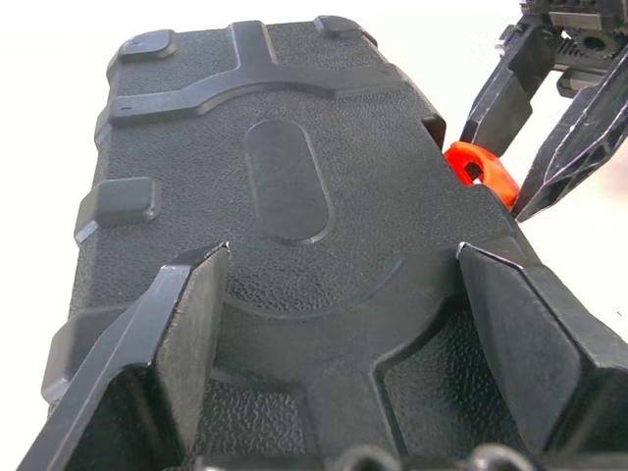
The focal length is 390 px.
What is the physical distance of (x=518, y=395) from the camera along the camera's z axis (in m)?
0.073

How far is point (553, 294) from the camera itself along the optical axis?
6.9cm

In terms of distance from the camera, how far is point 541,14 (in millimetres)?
150

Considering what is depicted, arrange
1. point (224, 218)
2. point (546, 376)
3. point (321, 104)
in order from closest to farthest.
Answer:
point (546, 376) < point (224, 218) < point (321, 104)

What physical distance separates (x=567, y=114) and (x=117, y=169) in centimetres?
15.6

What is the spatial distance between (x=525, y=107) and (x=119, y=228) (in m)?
0.163

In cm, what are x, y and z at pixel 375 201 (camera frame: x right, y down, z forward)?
(1.9, -1.1, 12.0)

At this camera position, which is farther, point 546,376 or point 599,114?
point 599,114

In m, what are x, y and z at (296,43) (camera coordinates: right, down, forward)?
(-0.007, -0.084, 0.168)

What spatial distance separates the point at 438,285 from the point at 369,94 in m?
0.083

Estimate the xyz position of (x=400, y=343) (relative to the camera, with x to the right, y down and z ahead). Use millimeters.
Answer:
(21, 26, 94)

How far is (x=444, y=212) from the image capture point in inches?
4.62

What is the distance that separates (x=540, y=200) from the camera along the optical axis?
5.44 inches

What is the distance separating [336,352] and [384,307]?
0.056 feet

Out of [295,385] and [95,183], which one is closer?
[295,385]

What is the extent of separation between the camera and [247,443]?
82 millimetres

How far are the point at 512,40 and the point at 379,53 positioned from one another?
0.176ft

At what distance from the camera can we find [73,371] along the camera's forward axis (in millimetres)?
80

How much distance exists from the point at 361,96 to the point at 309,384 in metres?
0.108

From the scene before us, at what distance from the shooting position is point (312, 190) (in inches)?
4.78

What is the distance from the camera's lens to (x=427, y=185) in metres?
0.123

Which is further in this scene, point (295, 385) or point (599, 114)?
point (599, 114)

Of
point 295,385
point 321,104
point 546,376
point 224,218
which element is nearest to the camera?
point 546,376
